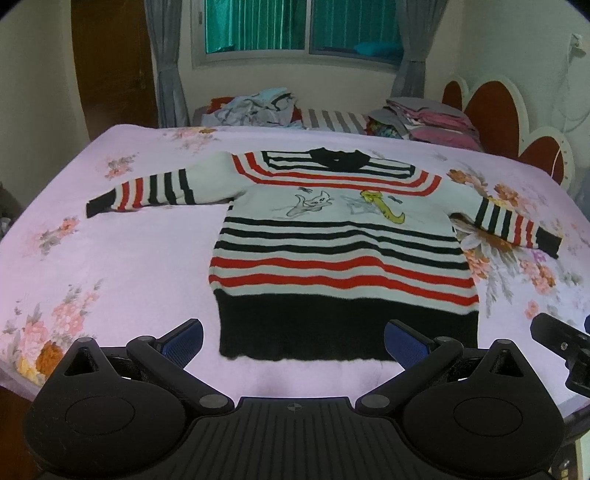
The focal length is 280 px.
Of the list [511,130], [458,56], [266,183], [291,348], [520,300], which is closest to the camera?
[291,348]

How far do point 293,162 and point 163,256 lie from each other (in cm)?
38.1

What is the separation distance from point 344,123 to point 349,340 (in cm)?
173.6

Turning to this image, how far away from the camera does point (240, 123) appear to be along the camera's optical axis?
1.412 metres

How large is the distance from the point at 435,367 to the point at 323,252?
1.165 ft

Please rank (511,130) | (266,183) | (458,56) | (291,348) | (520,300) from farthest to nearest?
(458,56)
(511,130)
(266,183)
(520,300)
(291,348)

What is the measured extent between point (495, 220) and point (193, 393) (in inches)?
26.86

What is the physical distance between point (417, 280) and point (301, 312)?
18.6 cm

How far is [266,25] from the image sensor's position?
5.009ft

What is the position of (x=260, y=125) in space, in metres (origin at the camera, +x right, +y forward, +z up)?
(-0.215, 1.457, 0.757)

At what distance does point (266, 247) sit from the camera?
43.1 centimetres

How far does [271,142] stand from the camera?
2.360 ft

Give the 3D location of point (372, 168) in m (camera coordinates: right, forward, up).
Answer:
(0.183, 0.637, 0.216)

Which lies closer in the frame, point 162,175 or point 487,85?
point 162,175

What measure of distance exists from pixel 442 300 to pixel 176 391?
390 mm

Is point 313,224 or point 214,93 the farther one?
point 214,93

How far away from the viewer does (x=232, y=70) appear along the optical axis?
1699mm

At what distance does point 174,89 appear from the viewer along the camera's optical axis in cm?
166.5

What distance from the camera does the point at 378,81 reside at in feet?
5.750

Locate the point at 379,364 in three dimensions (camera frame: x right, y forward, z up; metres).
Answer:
(0.096, 0.299, -0.127)

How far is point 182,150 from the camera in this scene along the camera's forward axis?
67.8cm

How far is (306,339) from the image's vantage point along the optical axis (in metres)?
0.321

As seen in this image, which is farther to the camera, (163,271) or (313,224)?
(313,224)
